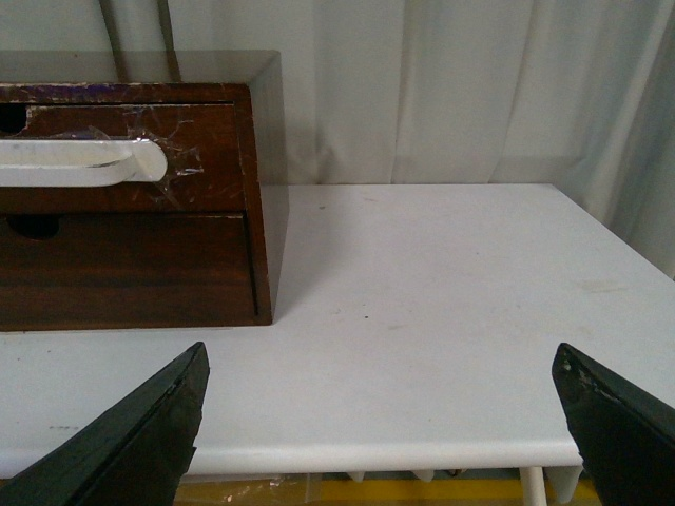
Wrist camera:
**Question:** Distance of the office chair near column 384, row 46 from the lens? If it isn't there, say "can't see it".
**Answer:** can't see it

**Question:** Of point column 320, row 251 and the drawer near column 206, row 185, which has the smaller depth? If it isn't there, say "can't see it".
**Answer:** The drawer near column 206, row 185

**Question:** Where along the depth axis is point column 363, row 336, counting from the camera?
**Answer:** ~15.4 in

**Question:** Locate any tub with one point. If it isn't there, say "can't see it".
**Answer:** can't see it

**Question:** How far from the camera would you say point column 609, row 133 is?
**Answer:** ~25.4 in

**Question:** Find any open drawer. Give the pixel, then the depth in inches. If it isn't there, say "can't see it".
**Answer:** can't see it

